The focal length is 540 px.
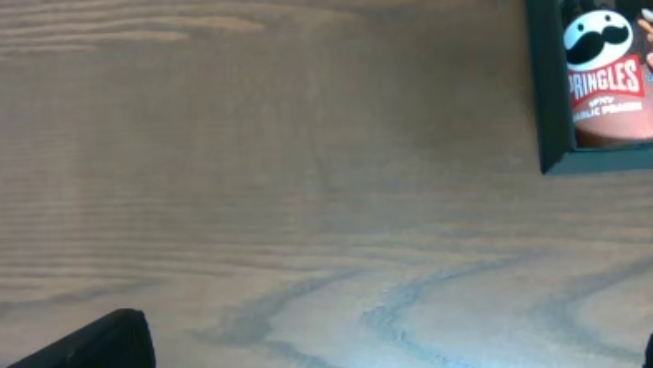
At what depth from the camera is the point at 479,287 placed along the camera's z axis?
349 millimetres

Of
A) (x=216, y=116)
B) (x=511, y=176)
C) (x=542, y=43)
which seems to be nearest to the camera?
(x=542, y=43)

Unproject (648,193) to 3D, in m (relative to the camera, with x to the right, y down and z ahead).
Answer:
(0.211, 0.007, 0.330)

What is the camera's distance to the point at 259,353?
0.378 metres

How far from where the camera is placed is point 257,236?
1.276ft

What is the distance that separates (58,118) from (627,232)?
422 millimetres

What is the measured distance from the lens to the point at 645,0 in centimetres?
28.4

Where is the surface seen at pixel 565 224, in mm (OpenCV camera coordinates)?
(158, 27, 340)

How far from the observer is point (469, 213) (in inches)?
14.01

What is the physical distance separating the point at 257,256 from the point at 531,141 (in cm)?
20.4

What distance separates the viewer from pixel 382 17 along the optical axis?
1.273 feet

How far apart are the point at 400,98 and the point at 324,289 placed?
0.466ft

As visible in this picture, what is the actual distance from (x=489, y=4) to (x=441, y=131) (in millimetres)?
101

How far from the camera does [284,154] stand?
1.286ft

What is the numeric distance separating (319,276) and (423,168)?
10.2cm

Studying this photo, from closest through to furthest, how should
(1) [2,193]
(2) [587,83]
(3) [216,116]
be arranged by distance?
(2) [587,83] → (3) [216,116] → (1) [2,193]

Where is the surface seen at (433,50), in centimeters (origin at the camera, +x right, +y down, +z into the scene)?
(7.7, -9.6, 37.6)

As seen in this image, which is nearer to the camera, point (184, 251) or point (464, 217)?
point (464, 217)

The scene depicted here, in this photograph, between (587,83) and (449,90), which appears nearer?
(587,83)

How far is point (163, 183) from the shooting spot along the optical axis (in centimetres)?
41.1

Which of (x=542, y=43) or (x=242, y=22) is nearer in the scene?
(x=542, y=43)

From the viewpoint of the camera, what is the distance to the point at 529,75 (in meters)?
0.357

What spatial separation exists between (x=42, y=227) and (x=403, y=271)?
27.1 cm
